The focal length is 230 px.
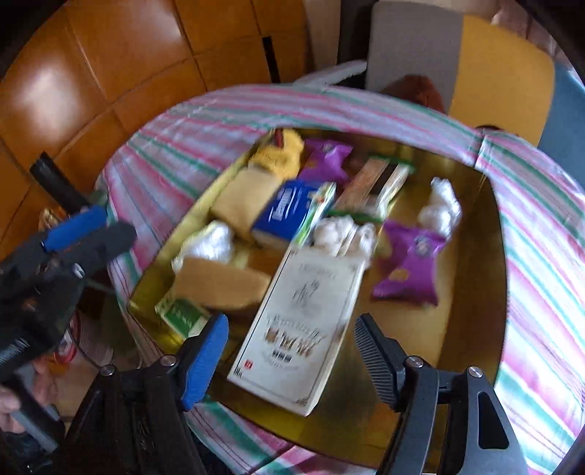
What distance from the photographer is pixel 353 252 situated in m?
0.17

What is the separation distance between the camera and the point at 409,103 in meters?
0.33

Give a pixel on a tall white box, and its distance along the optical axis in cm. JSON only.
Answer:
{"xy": [299, 329], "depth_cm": 11.8}

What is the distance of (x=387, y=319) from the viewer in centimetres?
16.5

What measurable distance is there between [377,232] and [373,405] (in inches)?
5.33

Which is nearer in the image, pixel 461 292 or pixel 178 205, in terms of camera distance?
pixel 461 292

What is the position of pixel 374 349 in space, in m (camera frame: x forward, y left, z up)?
(0.085, -0.036, -0.040)

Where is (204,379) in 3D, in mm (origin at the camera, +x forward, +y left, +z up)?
(76, 35, -50)

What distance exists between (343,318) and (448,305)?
118 millimetres

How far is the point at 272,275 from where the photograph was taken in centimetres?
20.2

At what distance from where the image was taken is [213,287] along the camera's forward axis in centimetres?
13.6

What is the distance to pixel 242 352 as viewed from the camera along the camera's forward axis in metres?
0.12

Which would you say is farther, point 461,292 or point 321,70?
point 321,70

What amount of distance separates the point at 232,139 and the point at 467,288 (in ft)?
1.35

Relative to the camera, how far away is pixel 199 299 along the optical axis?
13.7 cm

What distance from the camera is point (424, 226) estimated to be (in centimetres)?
17.8

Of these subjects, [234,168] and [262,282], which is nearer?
[262,282]

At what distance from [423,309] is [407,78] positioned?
890mm
